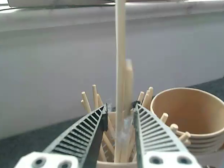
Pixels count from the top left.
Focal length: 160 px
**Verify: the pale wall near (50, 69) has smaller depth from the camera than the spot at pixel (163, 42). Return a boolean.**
true

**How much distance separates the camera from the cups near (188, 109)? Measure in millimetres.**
205 mm.

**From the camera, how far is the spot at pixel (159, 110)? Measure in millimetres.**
Somewhere near 202 mm.

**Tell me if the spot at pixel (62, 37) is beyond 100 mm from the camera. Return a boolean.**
true

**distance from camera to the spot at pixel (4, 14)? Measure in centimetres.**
About 25.7 cm.

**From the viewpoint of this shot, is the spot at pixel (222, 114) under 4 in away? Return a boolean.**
false

